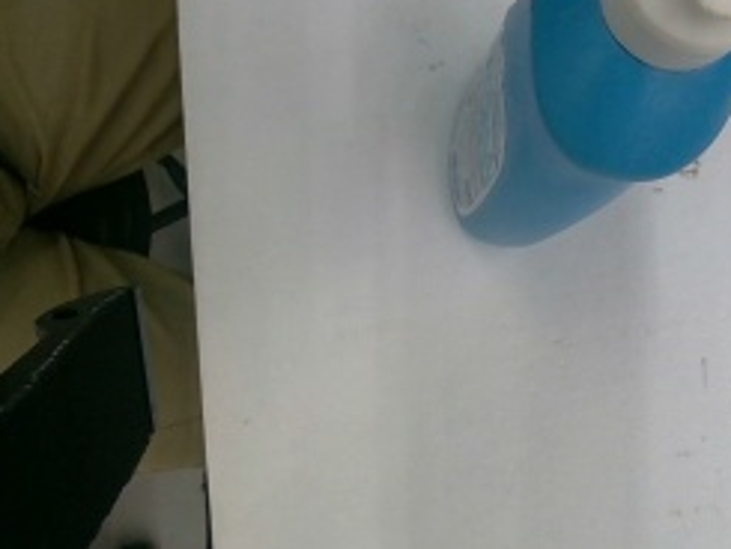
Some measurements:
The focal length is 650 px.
Q: How far off is the bottle @ x=583, y=91 from whoever took this picture, in cm?
A: 14.4 centimeters
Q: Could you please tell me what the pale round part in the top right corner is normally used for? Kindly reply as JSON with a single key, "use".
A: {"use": "closing or dispensing from a container"}
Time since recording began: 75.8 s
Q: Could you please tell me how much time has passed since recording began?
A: 75.8 s
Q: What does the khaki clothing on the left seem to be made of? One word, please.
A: Fabric
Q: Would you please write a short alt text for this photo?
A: Blue bottle on a white tabletop
